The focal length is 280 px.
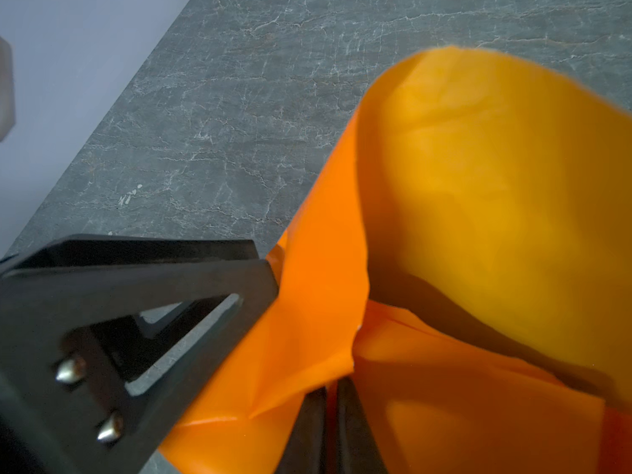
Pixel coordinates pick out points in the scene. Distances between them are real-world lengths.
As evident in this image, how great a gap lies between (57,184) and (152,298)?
48.0 centimetres

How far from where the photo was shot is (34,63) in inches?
15.68

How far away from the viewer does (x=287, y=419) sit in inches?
3.81

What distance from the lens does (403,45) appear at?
0.308m

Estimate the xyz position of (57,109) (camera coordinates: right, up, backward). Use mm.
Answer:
(-369, 171, -425)

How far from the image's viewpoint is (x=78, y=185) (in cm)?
41.8

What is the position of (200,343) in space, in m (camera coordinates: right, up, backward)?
(-0.043, -0.038, -0.110)

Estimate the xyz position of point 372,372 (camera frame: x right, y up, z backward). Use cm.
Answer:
(2.0, -4.3, -9.5)

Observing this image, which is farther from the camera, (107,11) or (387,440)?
(107,11)

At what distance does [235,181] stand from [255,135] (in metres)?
0.060

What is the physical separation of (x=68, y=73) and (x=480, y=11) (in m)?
0.549

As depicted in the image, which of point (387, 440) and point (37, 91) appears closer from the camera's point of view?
point (387, 440)

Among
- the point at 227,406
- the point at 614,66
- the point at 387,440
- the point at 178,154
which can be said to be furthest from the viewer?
the point at 178,154

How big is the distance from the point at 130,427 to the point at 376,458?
81 millimetres

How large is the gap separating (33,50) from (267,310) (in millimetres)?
521

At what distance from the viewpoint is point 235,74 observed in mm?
387

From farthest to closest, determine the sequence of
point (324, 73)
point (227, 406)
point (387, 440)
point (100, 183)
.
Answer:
point (100, 183) → point (324, 73) → point (227, 406) → point (387, 440)

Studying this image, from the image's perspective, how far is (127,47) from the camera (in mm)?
465

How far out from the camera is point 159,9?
1.578 feet

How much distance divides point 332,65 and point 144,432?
1.161 feet

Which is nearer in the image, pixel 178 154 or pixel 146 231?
pixel 146 231

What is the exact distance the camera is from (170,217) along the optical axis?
1.105 feet

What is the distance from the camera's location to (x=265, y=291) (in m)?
0.118
